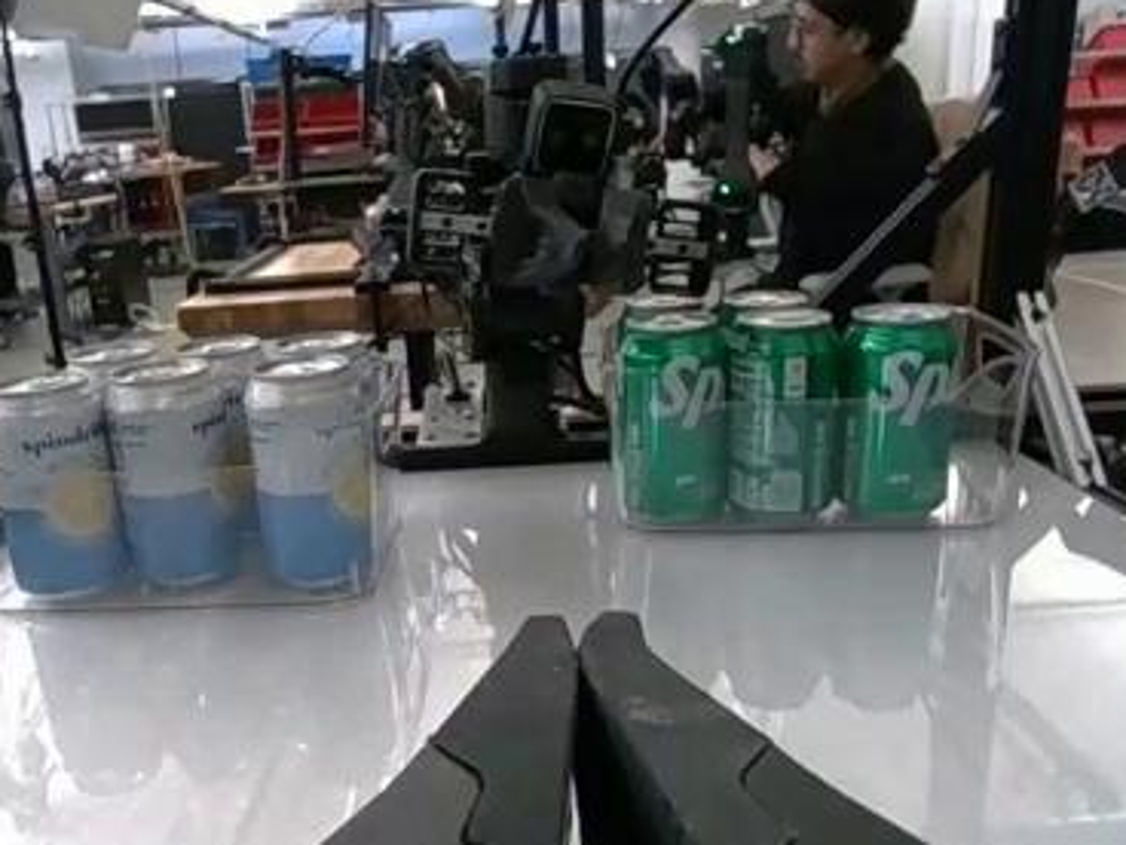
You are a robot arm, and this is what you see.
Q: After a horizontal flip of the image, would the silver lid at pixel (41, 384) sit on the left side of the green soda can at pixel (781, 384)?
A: no
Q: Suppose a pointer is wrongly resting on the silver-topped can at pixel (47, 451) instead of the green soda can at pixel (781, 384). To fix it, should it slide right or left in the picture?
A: right
